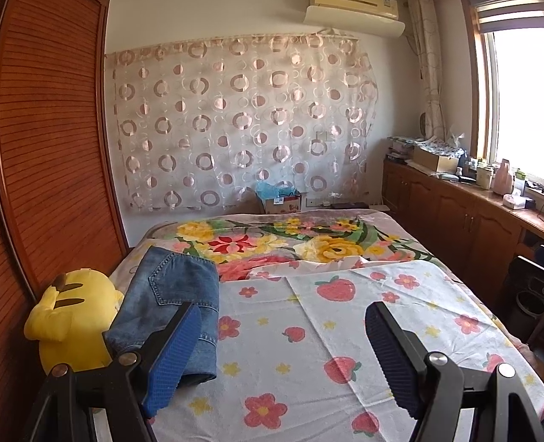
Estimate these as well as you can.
[INFO] the yellow plush toy @ (69, 321) range from camera (metres): 0.44
[INFO] pixel (242, 143) behind pixel (295, 244) (depth) (metres): 0.79
[INFO] estimated 3D distance, pixel (295, 244) to the yellow plush toy @ (69, 321) (metres): 1.01
[INFO] lens-to-pixel (409, 157) distance (metres): 1.91
